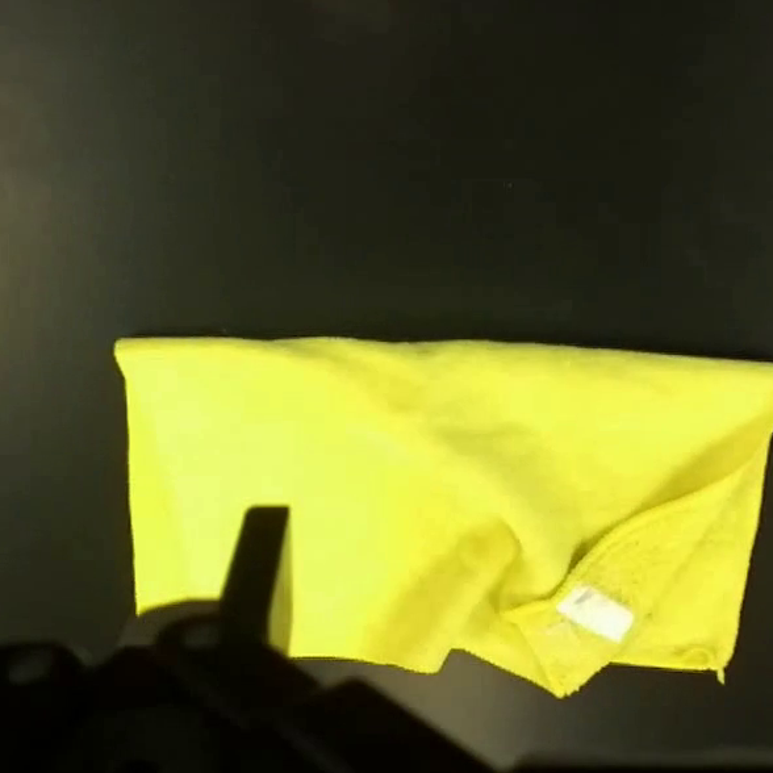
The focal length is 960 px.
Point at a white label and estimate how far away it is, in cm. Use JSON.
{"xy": [598, 615], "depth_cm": 47.0}
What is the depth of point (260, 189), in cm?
45.6
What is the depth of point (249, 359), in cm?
47.0
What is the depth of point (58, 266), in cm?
48.8
